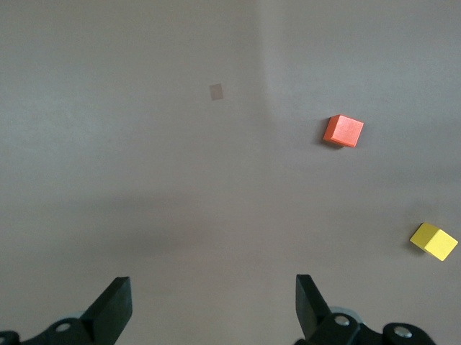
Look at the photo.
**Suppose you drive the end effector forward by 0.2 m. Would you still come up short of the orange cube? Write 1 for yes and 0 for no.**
1

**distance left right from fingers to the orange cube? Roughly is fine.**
0.21 m to the right, more or less.

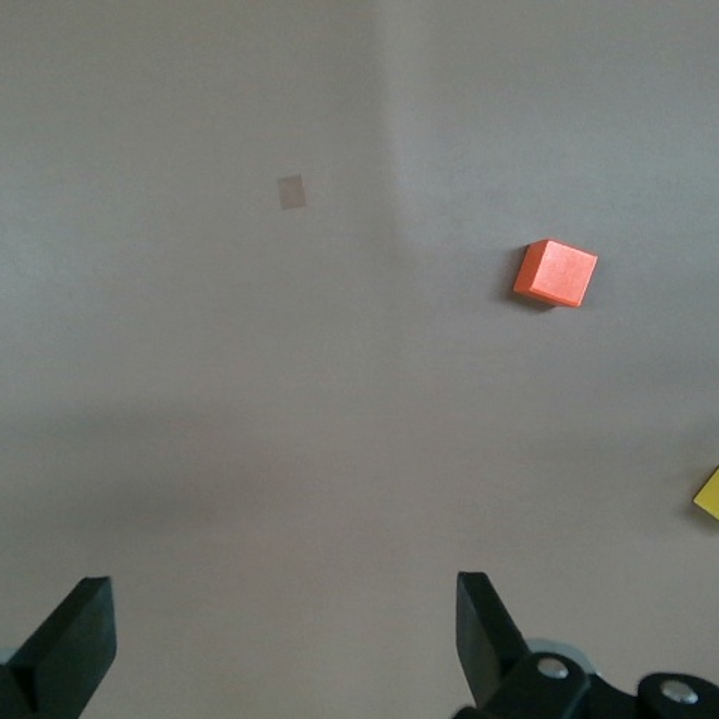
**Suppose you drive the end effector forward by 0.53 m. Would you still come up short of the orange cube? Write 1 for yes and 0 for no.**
0

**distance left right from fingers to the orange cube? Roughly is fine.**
0.21 m to the right, more or less.

